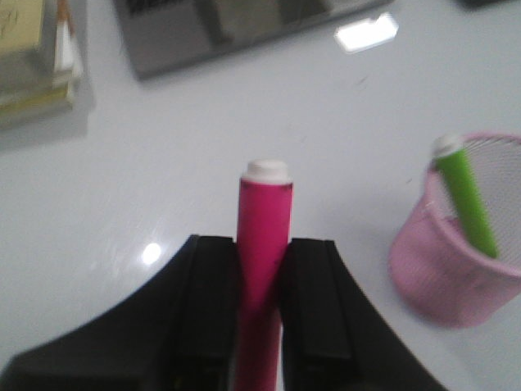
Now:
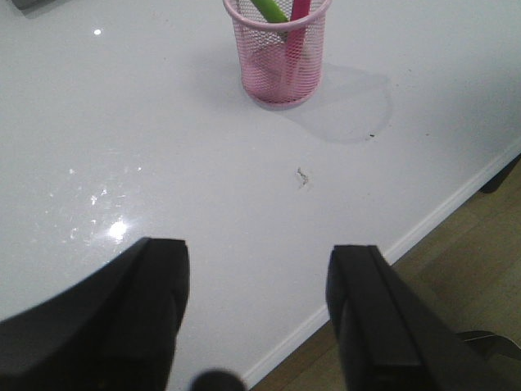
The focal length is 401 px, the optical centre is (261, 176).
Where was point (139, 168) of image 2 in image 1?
hidden
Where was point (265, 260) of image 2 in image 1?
out of view
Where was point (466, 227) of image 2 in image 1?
out of view
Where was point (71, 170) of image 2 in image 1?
hidden
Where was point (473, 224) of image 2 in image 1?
out of view
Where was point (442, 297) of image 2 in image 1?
out of view
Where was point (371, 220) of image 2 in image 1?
out of view
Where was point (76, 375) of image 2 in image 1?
on the gripper
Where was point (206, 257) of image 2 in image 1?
out of view
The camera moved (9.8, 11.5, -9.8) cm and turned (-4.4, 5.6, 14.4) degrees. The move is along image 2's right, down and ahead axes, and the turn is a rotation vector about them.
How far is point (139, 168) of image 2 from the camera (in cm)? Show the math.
Match in image 1: hidden, so can't triangulate
Depth ≈ 37.1 cm
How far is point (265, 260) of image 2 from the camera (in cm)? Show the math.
Match in image 1: out of view, so can't triangulate
Depth ≈ 31.9 cm
